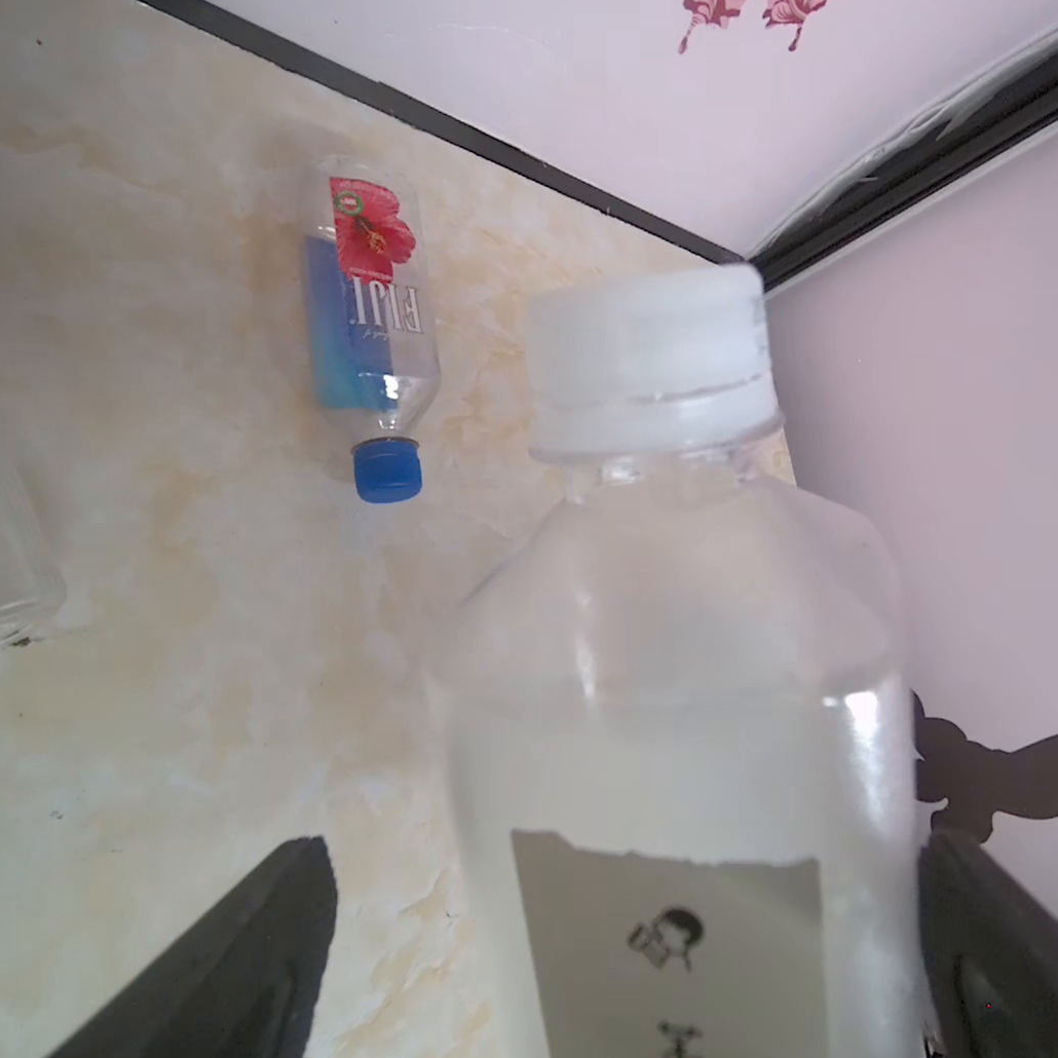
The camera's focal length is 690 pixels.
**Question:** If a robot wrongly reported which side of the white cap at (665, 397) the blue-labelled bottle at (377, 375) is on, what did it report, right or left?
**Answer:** Right.

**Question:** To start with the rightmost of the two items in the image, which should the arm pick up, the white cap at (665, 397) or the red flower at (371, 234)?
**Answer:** The white cap.

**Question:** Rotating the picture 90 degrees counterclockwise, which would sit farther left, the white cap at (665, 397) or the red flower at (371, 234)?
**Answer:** The red flower.

